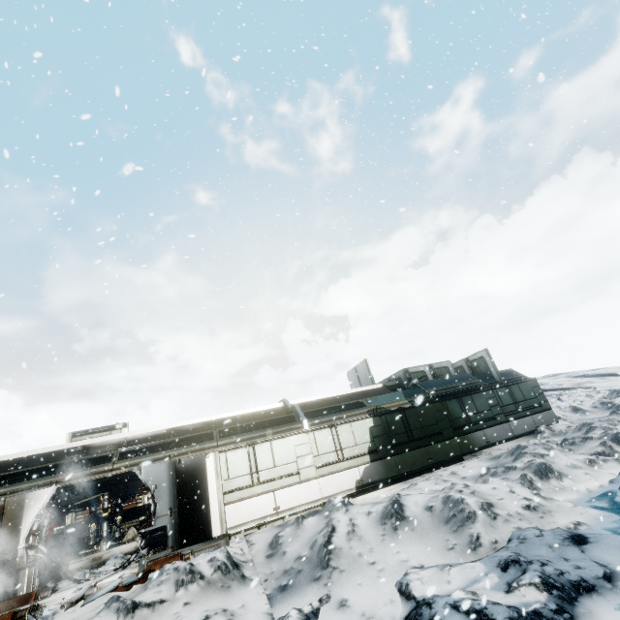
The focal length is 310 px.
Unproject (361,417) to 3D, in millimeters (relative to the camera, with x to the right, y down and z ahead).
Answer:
(2386, 4929, 14273)

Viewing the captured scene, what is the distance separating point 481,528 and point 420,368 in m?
11.4

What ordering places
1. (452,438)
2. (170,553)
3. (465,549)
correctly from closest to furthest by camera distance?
(465,549) < (170,553) < (452,438)

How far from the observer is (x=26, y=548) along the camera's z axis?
897cm

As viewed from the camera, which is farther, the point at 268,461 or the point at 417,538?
the point at 268,461

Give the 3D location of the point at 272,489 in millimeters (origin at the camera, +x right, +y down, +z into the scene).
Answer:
(-1410, 6793, 11719)

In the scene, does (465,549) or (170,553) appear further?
(170,553)

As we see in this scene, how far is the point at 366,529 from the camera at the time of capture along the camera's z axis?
28.1 ft

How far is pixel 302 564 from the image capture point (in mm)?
7742

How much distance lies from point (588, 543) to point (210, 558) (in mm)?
8488

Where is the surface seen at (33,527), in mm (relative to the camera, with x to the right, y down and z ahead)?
(-8302, 6528, 9305)

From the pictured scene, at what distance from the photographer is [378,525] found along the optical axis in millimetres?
8594

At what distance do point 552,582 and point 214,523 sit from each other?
32.3 feet

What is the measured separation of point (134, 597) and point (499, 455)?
542 inches

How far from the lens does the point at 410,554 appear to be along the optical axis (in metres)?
7.35

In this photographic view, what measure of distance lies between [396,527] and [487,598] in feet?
11.8

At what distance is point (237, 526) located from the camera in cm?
1089

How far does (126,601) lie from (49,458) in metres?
8.35

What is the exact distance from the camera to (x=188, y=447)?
39.8 ft

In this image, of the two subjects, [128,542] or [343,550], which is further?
[128,542]

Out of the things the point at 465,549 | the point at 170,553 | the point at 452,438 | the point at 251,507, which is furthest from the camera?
the point at 452,438

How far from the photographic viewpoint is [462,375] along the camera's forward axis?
17.1 meters

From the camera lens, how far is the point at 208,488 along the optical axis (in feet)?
37.0
